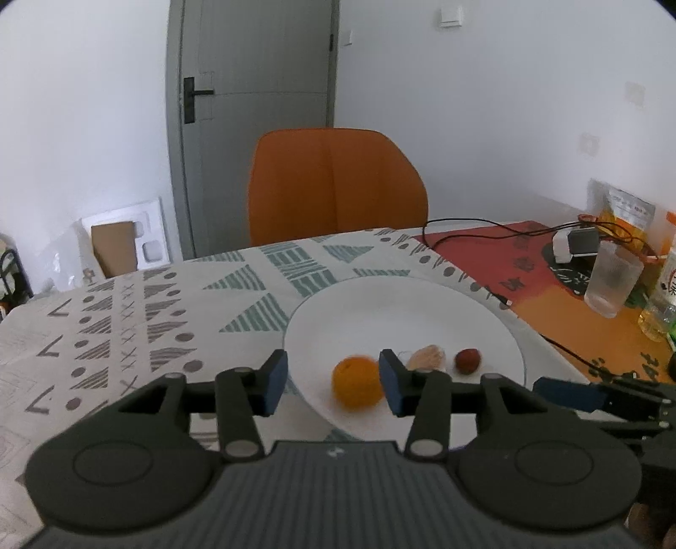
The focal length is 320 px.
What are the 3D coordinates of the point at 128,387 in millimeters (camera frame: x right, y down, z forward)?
(-181, 92, 220)

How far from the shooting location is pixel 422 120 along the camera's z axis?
3.410ft

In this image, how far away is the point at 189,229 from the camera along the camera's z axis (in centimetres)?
150.4

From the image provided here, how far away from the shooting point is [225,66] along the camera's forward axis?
46.62 inches

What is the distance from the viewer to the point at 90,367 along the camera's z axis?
23.4cm

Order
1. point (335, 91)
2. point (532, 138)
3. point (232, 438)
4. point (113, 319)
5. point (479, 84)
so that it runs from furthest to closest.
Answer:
point (335, 91) > point (479, 84) > point (532, 138) > point (113, 319) > point (232, 438)

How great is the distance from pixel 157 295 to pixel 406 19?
1.302m

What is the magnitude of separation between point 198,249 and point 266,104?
0.842 m

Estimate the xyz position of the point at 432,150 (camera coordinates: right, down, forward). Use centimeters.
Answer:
(35.5, -48.4, 104.4)

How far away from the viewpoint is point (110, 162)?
1.148 meters

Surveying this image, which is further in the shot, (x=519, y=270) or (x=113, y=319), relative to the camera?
(x=519, y=270)

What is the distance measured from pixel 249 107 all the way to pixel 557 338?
156.7 cm

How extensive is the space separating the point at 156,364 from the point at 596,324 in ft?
1.833

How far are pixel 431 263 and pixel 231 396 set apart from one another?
0.389 m

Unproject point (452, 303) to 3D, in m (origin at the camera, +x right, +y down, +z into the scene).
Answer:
(0.121, 0.022, 0.312)

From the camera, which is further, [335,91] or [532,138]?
[335,91]

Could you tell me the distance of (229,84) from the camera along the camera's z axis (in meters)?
1.243

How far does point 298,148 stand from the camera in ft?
2.248

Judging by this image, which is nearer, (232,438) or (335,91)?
(232,438)

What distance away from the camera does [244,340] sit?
0.291 m

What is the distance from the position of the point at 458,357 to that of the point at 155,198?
1559 mm

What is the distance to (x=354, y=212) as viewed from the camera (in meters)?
0.787

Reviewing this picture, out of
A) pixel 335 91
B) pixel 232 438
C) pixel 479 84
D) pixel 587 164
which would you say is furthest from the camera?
pixel 335 91
